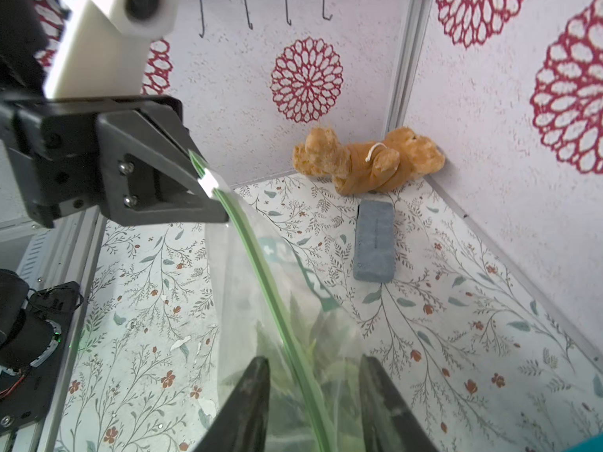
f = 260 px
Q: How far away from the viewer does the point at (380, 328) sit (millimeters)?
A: It's roughly 408 mm from the lens.
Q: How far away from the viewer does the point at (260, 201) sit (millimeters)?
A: It's roughly 595 mm from the lens.
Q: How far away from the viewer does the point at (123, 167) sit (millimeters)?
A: It's roughly 148 mm from the lens.
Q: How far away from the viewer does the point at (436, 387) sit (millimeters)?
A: It's roughly 354 mm from the lens.
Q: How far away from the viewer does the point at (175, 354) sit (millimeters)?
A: It's roughly 405 mm from the lens.
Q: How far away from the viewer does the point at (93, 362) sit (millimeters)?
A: It's roughly 408 mm from the lens.
